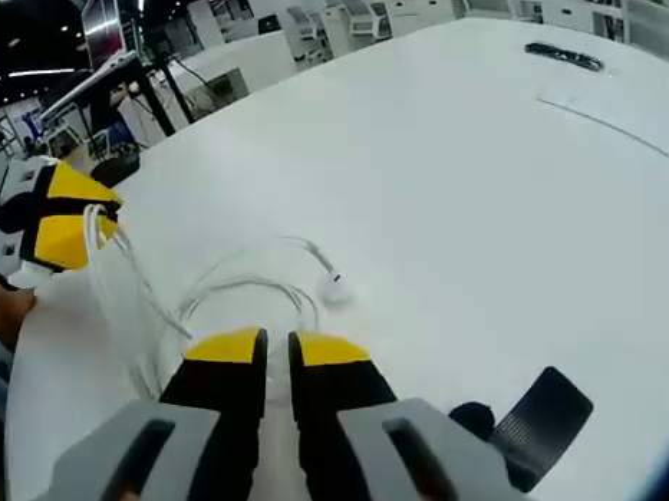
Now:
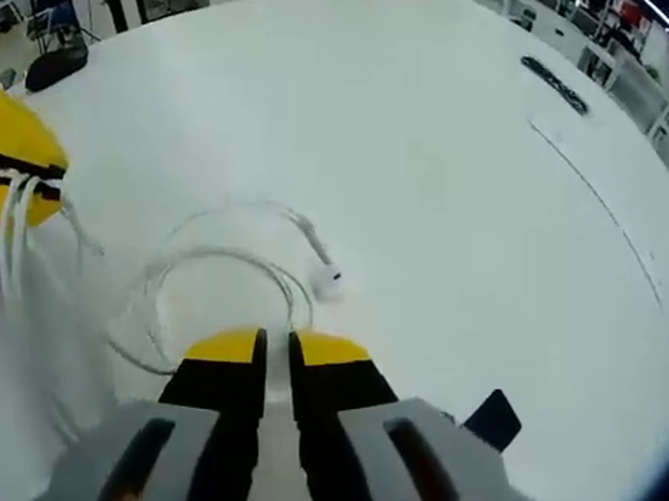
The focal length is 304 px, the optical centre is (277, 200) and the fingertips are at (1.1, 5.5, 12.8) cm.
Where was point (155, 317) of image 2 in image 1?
[185, 341]
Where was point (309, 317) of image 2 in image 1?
[315, 322]
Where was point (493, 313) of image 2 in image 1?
[526, 288]
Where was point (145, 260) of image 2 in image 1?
[181, 298]
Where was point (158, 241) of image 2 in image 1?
[194, 282]
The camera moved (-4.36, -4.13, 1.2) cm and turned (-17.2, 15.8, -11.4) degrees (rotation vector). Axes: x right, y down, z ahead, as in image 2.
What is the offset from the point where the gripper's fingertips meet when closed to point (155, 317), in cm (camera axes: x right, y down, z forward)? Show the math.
Match in image 1: (185, 341)
Lens distortion: large, but it mostly cancels out here
With the camera's turn undone = (185, 341) rotated by (17.2, -15.8, 11.4) degrees = (75, 223)
Parallax in y = 223 − 317 = -94 px
Pixels from centre = 223 − 200 = 23 px
Depth = (focal length × move down − pixels from centre × move ahead) ÷ parallax = (304 × (-4.13) − 23 × 1.2) ÷ (-94) = (-1255.52 − 27.6) ÷ (-94) = -1283.12 ÷ (-94) = 13.7 cm
Right of the camera ≈ -6.2 cm
Down from the camera ≈ 6.0 cm
From the fingertips = (right, down, depth) − fingertips = (-6.2, 6.0, 13.7) − (1.1, 5.5, 12.8) = (-7.3, 0.5, 0.9) cm
Between the fingers? no
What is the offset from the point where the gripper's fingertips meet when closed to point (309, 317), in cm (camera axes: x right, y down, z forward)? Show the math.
Match in image 1: (315, 322)
Lens distortion: small
With the camera's turn undone = (315, 322) rotated by (17.2, -15.8, 11.4) degrees = (216, 222)
Parallax in y = 222 − 317 = -95 px
Pixels from centre = 222 − 200 = 22 px
Depth = (focal length × move down − pixels from centre × move ahead) ÷ parallax = (304 × (-4.13) − 22 × 1.2) ÷ (-95) = (-1255.52 − 26.4) ÷ (-95) = -1281.92 ÷ (-95) = 13.5 cm
Right of the camera ≈ 1.5 cm
Down from the camera ≈ 5.6 cm
From the fingertips = (right, down, depth) − fingertips = (1.5, 5.6, 13.5) − (1.1, 5.5, 12.8) = (0.4, 0.1, 0.7) cm
Between the fingers? maybe
